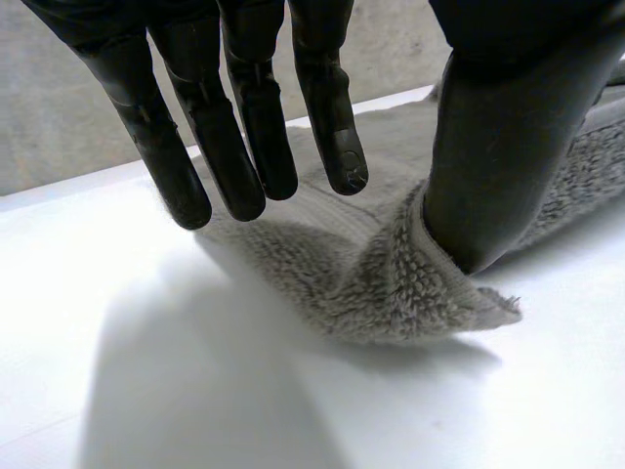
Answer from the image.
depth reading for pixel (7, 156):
0.54 metres.
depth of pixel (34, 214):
0.45 metres.
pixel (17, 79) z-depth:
0.51 metres.
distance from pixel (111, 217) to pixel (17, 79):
0.28 metres.
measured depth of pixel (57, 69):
0.53 metres.
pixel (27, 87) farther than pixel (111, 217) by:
0.10 metres.
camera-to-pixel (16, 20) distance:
0.49 metres.
